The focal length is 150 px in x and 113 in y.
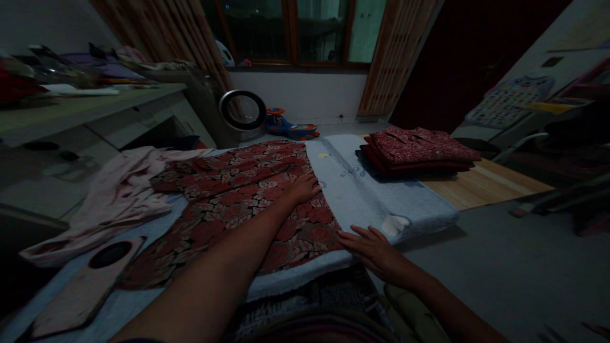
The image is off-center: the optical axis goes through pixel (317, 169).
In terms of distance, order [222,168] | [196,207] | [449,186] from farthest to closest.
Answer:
1. [222,168]
2. [449,186]
3. [196,207]

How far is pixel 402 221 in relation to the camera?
0.37 m

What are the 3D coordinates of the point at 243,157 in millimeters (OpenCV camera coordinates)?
(-325, -71, 647)

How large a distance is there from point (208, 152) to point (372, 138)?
0.69 meters

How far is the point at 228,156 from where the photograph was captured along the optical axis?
633 millimetres

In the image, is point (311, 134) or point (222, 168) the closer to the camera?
point (222, 168)

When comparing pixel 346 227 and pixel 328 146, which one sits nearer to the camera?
pixel 346 227

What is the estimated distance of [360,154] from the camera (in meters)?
0.60

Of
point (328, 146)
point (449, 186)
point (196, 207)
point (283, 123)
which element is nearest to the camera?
point (196, 207)

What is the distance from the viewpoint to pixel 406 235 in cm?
38.6

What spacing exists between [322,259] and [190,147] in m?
0.96

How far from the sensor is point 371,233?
1.151 ft

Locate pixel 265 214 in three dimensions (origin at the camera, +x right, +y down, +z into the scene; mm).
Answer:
(-108, 123, 303)

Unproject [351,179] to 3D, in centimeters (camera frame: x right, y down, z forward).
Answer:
(12.2, 4.8, 53.1)

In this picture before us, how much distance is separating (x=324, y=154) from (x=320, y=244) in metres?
0.48

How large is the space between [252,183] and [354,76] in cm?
233.4

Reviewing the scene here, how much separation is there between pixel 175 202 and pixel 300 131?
5.347 feet

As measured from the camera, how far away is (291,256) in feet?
1.02

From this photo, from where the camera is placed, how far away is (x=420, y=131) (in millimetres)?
548

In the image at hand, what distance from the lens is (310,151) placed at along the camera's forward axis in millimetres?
734

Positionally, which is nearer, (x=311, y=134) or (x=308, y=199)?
(x=308, y=199)

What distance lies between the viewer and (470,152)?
0.44 metres

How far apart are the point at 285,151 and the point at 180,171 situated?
15.00 inches
